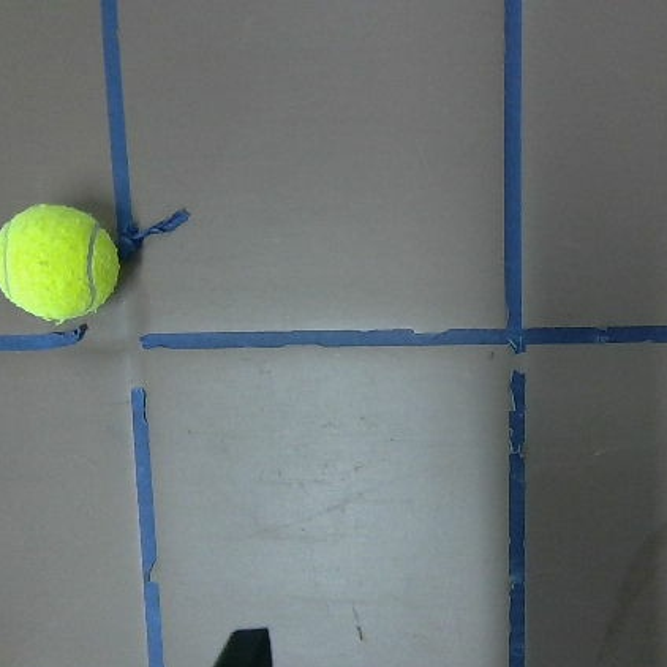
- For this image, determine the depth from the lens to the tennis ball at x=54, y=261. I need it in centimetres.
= 40.1
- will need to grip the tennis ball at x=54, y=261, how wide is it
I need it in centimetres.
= 6.3
